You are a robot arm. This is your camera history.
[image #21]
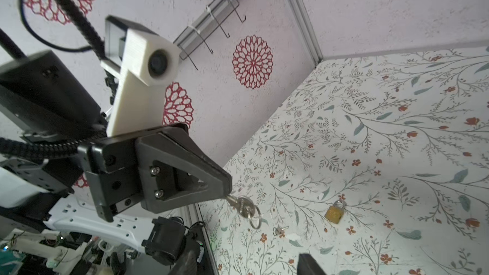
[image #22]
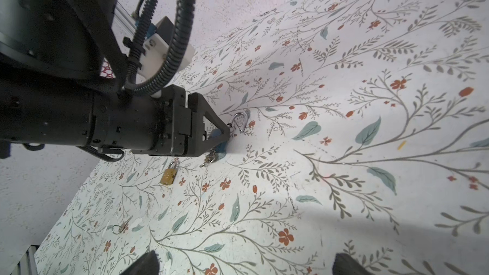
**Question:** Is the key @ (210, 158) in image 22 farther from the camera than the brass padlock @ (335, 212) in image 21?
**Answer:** No

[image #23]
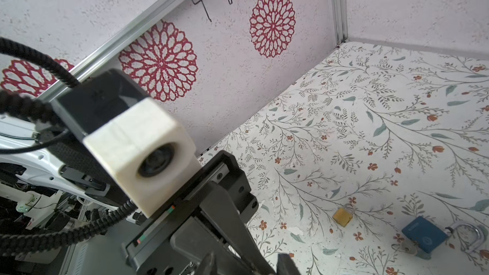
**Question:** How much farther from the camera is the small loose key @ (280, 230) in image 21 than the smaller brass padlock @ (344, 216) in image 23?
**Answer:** 0.068 m

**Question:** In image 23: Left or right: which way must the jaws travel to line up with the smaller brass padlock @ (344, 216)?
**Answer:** Right

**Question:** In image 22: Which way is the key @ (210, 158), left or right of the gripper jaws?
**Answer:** Left

